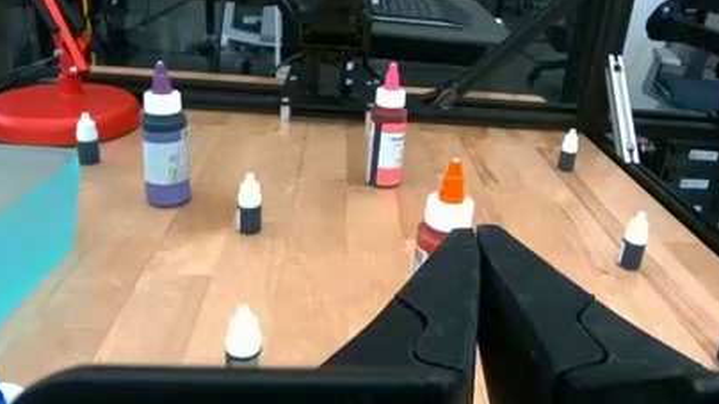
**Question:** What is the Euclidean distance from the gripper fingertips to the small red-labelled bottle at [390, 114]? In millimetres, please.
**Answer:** Around 445 mm.

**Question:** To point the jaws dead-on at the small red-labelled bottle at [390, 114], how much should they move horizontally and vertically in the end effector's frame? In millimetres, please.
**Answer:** Left by 44 mm, then down by 101 mm.

